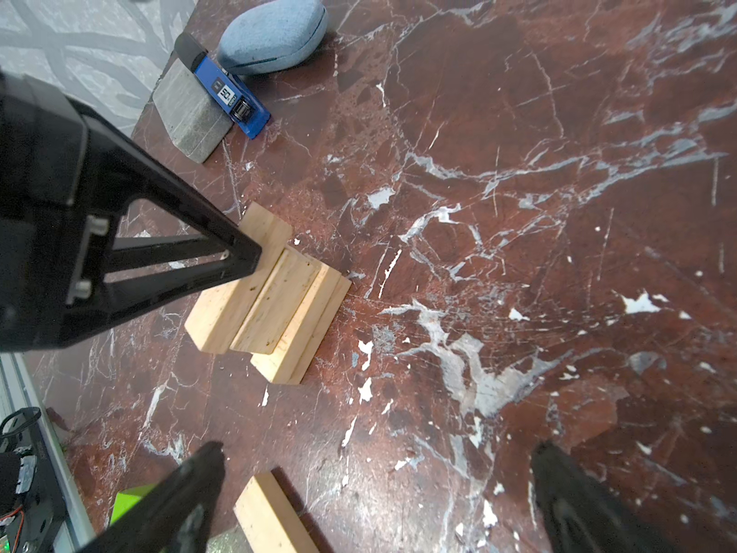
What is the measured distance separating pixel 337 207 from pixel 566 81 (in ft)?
0.539

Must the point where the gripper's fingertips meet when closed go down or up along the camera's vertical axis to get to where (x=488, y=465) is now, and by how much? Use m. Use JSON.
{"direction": "down", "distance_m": 0.033}

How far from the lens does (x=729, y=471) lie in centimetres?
10.9

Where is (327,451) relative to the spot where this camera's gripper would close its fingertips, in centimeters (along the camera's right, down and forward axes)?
(-2.6, 4.9, 9.6)

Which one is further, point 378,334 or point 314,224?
point 314,224

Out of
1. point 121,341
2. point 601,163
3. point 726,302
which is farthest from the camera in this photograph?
point 121,341

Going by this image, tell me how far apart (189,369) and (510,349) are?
264mm

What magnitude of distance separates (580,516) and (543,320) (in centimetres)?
9.5

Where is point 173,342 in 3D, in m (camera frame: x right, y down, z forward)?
(-0.186, 0.059, 0.302)

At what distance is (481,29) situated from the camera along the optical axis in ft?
0.733

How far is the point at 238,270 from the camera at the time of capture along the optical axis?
0.152 metres

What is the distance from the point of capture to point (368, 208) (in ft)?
0.752

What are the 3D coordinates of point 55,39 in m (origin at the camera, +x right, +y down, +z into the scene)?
(-0.500, -0.356, 0.510)

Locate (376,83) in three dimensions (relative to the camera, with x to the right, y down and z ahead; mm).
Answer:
(7, -153, 264)

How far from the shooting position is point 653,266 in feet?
0.448

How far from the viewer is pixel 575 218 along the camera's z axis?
158 millimetres

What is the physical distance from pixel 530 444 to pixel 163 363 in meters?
0.313

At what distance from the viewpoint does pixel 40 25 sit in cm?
49.5

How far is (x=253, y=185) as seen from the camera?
0.311 meters

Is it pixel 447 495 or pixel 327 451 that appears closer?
pixel 447 495

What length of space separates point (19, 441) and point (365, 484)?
1.580 feet

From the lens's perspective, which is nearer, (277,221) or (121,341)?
(277,221)

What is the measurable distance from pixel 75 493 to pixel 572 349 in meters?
0.457

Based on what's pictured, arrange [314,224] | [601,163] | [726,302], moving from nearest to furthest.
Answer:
[726,302]
[601,163]
[314,224]

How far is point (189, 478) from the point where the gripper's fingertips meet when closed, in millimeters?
48

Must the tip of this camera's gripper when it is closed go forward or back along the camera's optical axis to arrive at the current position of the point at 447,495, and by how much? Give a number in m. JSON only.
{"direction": "forward", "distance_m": 0.057}

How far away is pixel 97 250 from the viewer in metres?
0.099
